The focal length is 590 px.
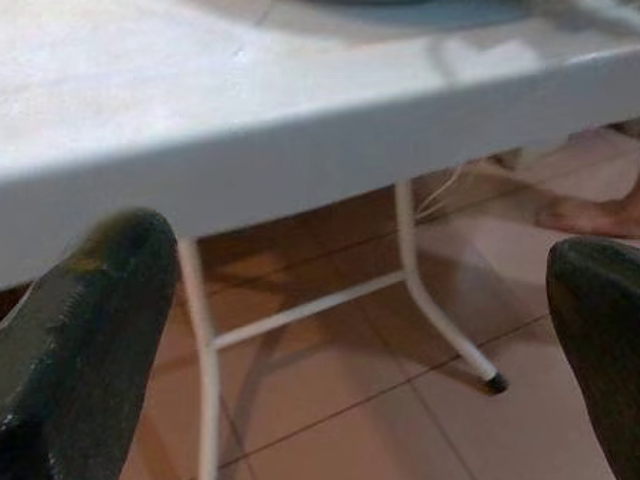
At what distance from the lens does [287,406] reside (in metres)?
0.884

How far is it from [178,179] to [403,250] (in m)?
0.727

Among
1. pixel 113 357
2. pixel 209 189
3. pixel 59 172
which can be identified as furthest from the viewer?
pixel 209 189

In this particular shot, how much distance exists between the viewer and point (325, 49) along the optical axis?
0.687ft

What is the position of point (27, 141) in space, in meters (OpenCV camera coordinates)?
(-0.081, -0.028, 0.161)

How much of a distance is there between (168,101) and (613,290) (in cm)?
14.0

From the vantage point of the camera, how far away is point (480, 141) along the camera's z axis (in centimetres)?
24.0

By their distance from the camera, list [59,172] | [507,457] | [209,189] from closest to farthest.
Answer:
[59,172] < [209,189] < [507,457]

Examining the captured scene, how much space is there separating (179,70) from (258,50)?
3.0 cm

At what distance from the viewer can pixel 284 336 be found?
0.946 meters

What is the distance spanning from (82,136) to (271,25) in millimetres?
87

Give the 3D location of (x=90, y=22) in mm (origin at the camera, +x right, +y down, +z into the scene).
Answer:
(-81, -77, 203)

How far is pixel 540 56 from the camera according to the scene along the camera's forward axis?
0.755 feet

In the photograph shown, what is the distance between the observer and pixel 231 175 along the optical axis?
0.191 m

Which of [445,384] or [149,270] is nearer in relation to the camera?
[149,270]

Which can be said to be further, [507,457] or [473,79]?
[507,457]

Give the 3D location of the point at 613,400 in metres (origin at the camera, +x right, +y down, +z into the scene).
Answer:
(0.040, 0.022, 0.080)

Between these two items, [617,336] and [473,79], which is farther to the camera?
[473,79]

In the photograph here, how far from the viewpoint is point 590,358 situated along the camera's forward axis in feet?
0.282

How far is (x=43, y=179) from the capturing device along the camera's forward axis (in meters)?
0.160

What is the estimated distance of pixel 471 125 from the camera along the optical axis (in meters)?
0.231

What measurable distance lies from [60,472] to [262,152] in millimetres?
139

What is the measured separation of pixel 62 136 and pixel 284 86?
0.233ft
